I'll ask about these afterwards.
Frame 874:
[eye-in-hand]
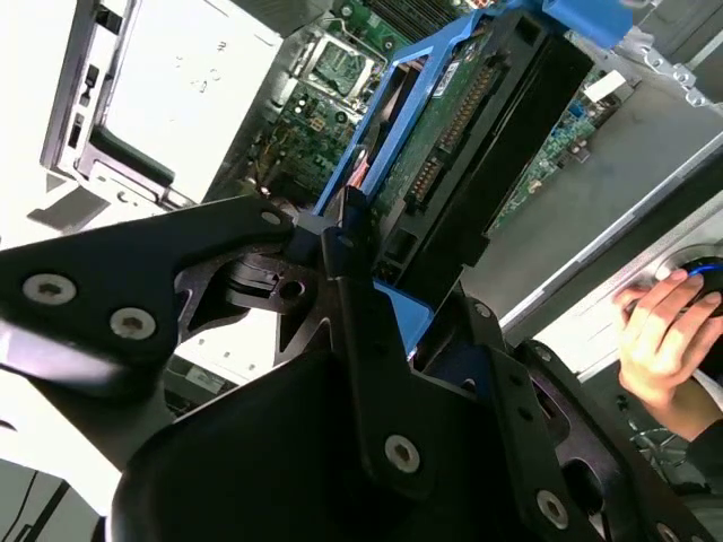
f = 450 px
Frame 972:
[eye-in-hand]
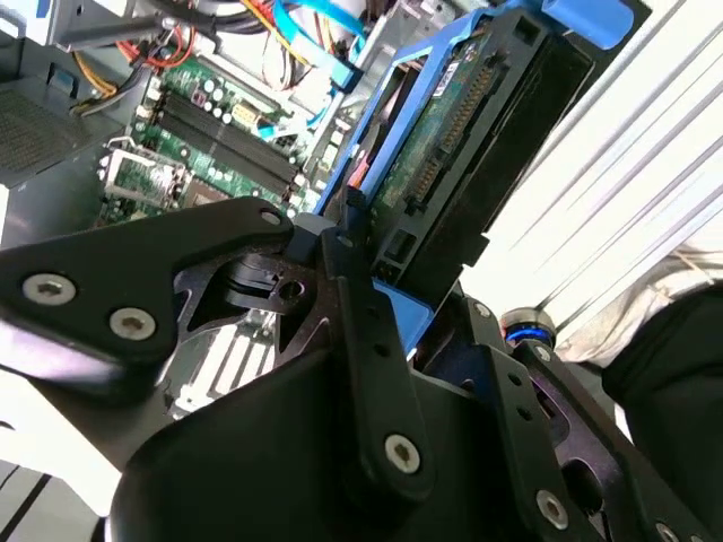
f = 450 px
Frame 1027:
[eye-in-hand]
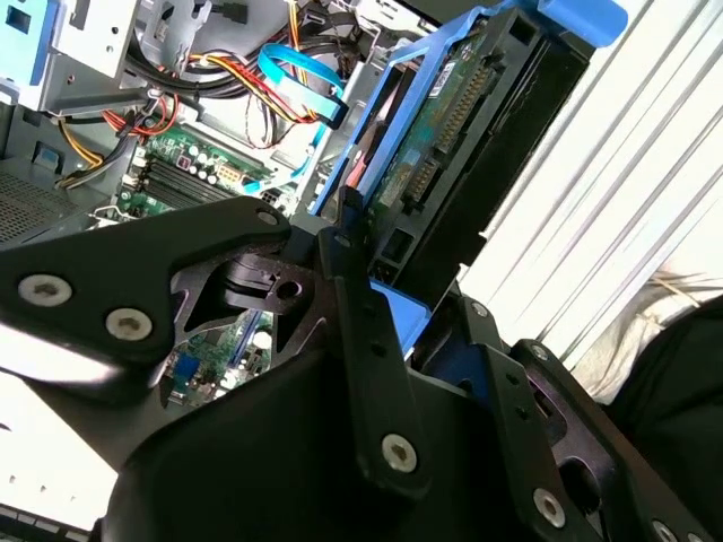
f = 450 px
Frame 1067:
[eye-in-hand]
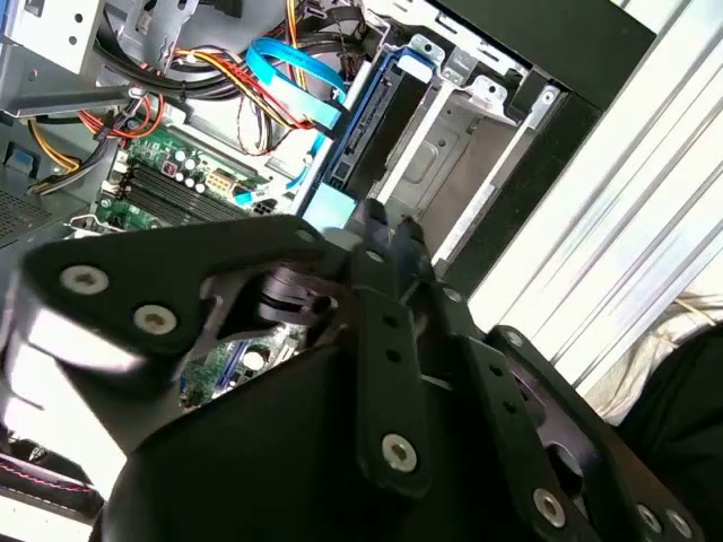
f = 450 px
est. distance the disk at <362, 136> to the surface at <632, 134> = 28 centimetres
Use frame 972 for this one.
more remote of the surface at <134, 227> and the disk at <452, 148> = the disk at <452, 148>
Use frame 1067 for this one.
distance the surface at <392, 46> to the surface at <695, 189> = 33 centimetres
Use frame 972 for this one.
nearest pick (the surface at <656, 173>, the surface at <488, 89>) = the surface at <488, 89>
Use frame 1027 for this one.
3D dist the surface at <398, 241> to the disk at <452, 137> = 3 centimetres
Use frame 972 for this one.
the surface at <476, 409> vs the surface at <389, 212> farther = the surface at <389, 212>
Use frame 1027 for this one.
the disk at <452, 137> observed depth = 11 centimetres
